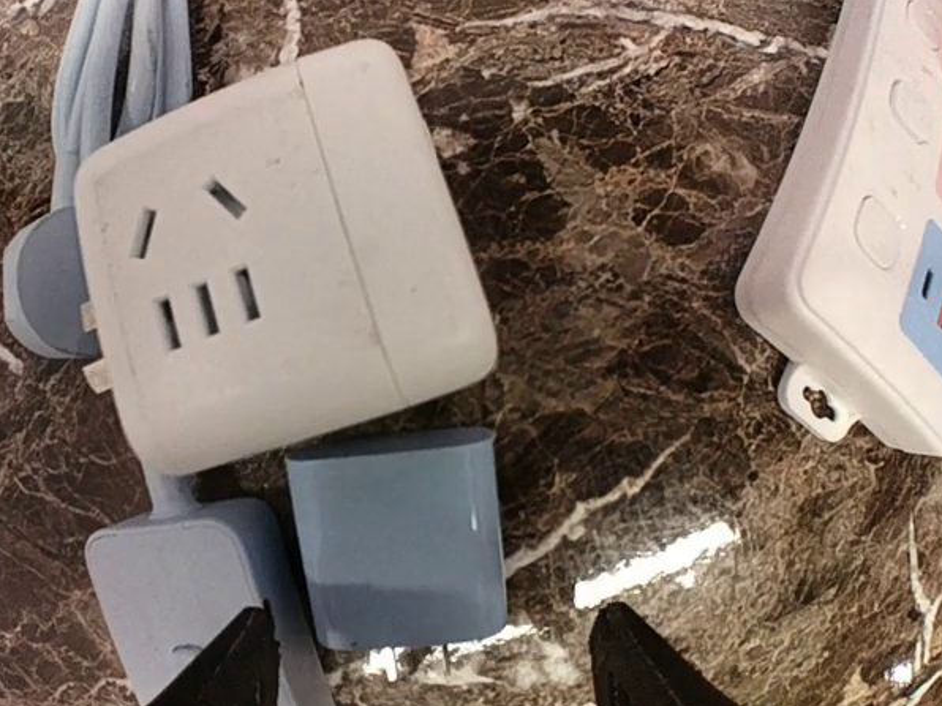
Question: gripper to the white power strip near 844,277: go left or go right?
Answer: That's right.

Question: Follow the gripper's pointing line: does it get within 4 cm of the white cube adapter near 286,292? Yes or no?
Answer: No

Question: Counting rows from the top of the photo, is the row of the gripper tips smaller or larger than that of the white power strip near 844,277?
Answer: The row number is larger for the gripper tips.

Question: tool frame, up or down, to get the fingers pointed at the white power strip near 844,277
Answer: Shift up.

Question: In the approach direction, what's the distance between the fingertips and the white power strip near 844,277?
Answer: The white power strip near 844,277 is 3.0 cm ahead.

